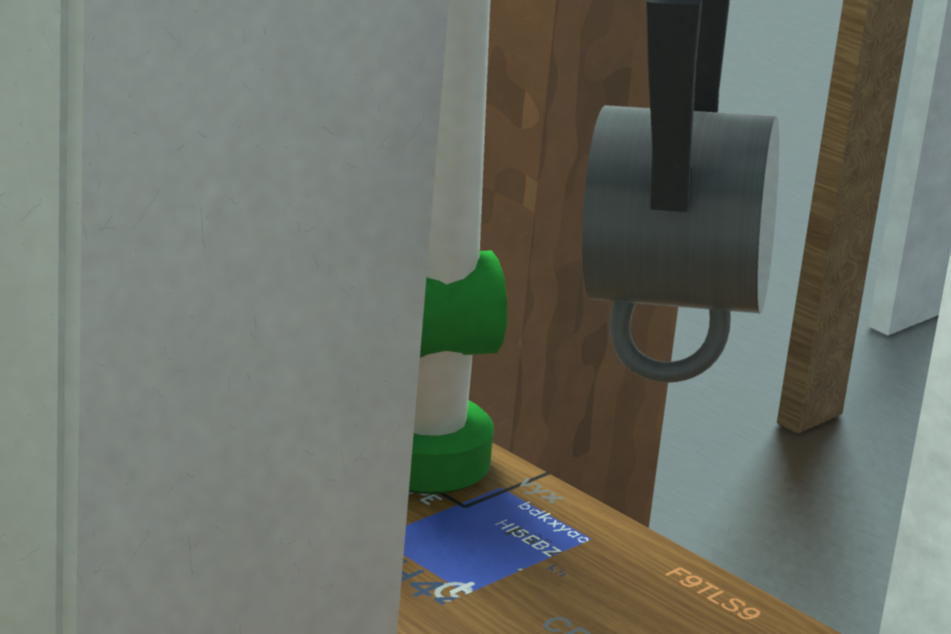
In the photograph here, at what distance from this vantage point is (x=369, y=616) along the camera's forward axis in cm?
104.8

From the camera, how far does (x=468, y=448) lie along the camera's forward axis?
142.3 centimetres

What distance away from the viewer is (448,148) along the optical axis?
1.36 meters

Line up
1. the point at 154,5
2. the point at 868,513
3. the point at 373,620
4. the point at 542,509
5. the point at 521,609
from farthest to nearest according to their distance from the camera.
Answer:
the point at 868,513 > the point at 542,509 > the point at 521,609 > the point at 373,620 > the point at 154,5

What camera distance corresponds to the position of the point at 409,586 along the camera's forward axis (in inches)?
52.10

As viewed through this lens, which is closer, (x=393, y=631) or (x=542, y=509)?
(x=393, y=631)

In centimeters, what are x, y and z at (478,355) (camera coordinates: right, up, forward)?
(0.4, -4.7, 266.2)

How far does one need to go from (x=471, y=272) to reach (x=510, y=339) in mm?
1219

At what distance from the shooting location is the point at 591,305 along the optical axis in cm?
267.3

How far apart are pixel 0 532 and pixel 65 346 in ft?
0.34

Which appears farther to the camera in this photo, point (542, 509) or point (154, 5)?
point (542, 509)

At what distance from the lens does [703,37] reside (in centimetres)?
105.7

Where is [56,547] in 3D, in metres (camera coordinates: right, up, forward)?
(-0.167, -0.092, 0.884)

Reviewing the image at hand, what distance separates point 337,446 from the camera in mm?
985

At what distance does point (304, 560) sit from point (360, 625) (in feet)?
0.22

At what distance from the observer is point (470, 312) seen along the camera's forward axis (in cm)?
139.1

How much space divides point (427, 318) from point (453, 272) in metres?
0.03

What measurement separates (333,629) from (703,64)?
31.9 centimetres

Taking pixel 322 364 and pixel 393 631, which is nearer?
pixel 322 364

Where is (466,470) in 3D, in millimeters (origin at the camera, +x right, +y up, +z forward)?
(-6, -99, 1428)

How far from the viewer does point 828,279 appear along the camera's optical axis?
11.298ft

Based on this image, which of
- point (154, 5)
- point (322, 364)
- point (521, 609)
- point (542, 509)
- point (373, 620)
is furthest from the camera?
point (542, 509)

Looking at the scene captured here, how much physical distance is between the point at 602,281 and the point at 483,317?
386 millimetres
